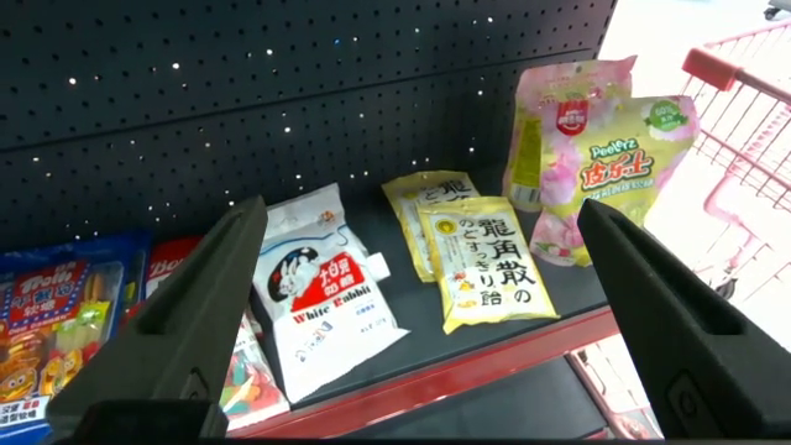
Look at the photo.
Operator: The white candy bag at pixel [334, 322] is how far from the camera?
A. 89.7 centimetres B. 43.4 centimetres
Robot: B
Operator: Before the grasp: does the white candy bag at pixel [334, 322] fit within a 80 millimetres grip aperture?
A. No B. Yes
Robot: A
